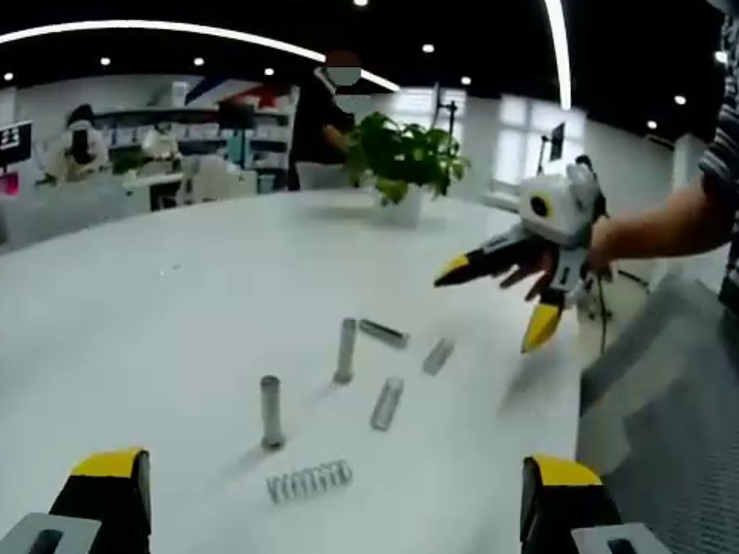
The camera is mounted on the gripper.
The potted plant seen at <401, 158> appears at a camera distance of 87.7 cm.
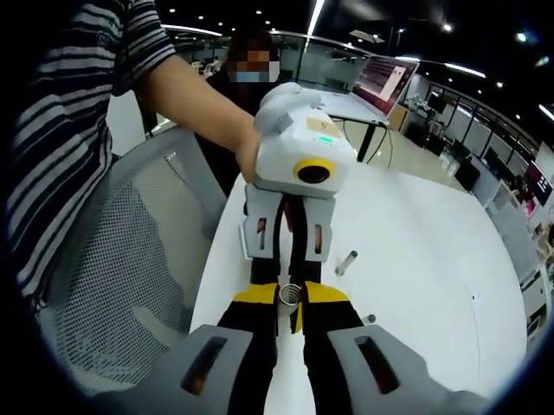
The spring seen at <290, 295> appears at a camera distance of 11.8 cm.
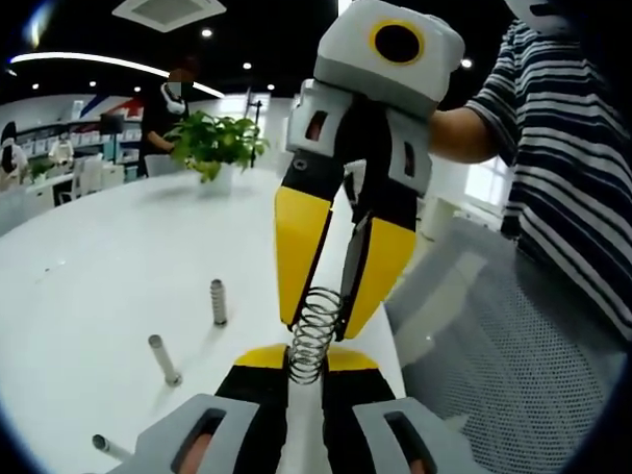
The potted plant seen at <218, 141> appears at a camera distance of 67.8 cm.
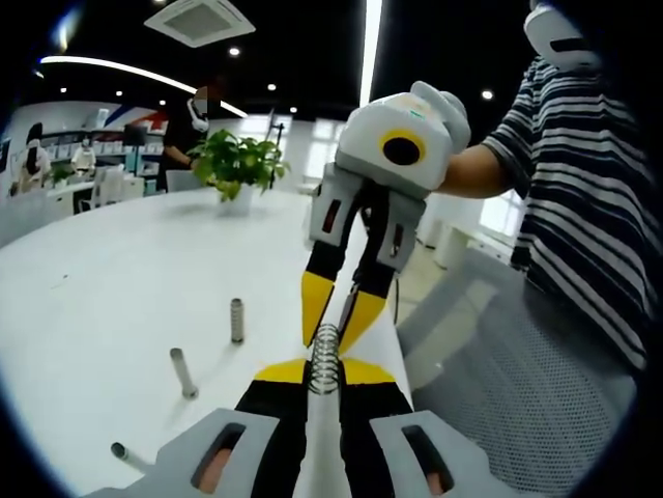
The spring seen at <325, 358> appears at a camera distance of 11.5 cm.
